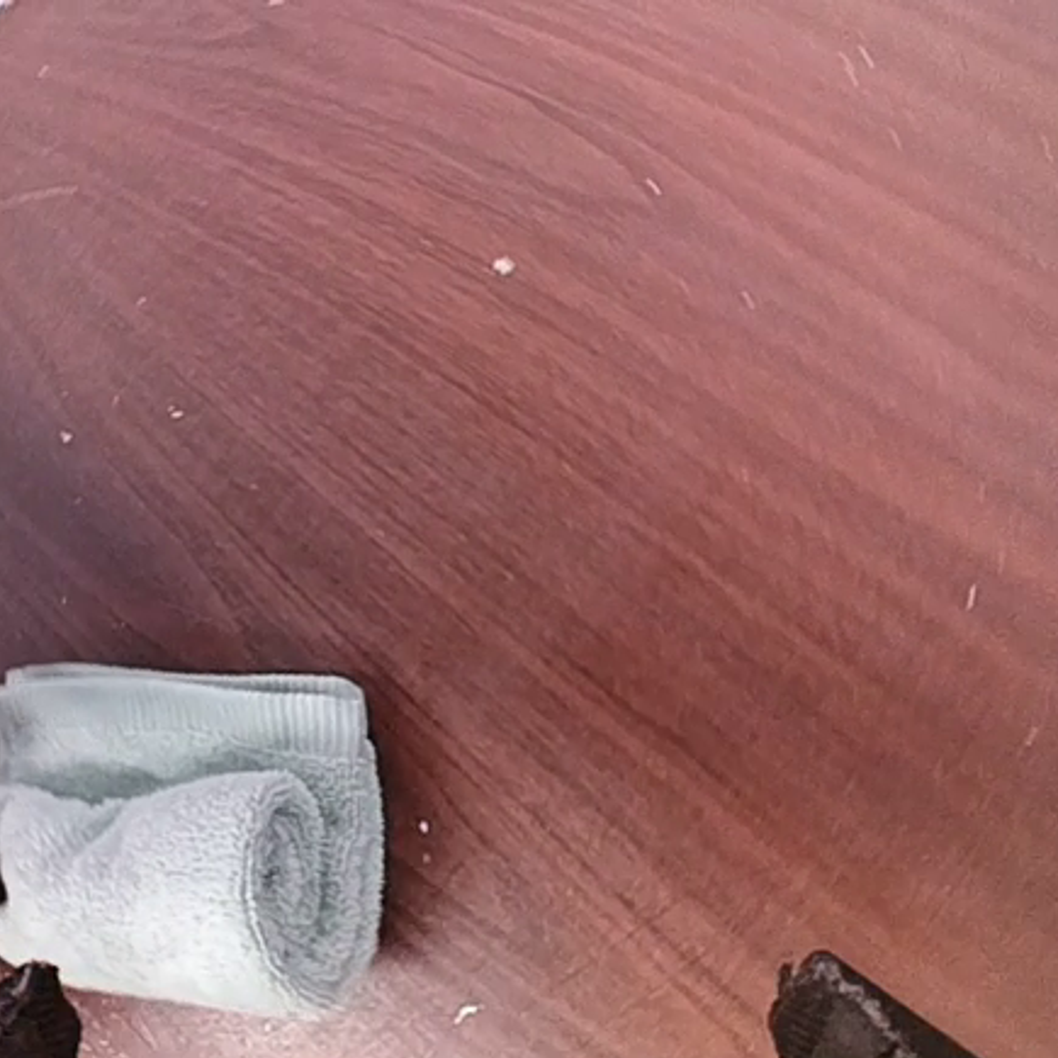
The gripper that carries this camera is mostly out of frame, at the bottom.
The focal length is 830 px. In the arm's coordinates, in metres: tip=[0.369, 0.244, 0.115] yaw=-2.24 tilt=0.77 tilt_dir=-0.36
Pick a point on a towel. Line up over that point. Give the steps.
Towel: pixel (178, 828)
Going straight down, the gripper lands at: (550, 927)
Gap right in the picture ≈ -0.073 m
Gap up in the picture ≈ 0.024 m
Picture right, in the arm's axes = (cos(yaw), sin(yaw)) = (cos(-2.24), sin(-2.24)) = (-0.620, -0.784)
Picture up, in the arm's axes = (-sin(yaw), cos(yaw)) = (0.784, -0.620)
Move = gap right × picture right + gap up × picture up = -0.073 × (-0.620, -0.784) + 0.024 × (0.784, -0.620) = (0.064, 0.042) m
New position = tip + move = (0.369, 0.244) + (0.064, 0.042) = (0.433, 0.286) m
Distance to move = √(0.064² + 0.042²) = 0.077 m
Lined up already (within 0.02 m)? 0.077 ≥ 0.02, so no
